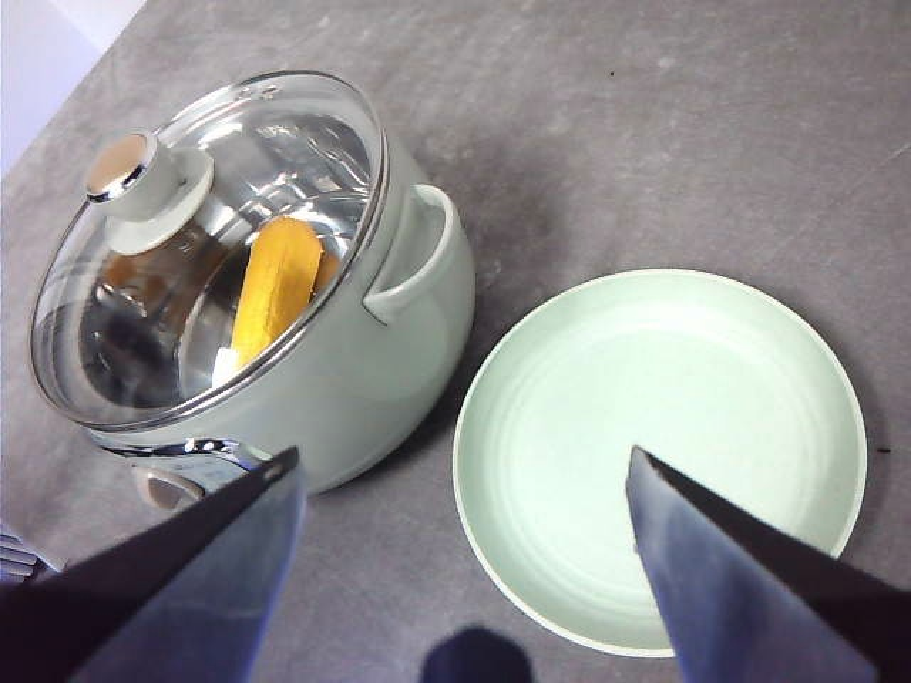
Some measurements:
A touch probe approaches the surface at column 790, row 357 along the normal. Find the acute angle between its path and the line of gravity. 42 deg.
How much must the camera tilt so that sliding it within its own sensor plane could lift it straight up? 51 deg.
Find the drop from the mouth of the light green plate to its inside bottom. 0.9 in.
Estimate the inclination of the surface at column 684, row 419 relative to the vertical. 89 deg.
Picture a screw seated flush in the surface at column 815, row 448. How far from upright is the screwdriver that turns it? 29 deg.
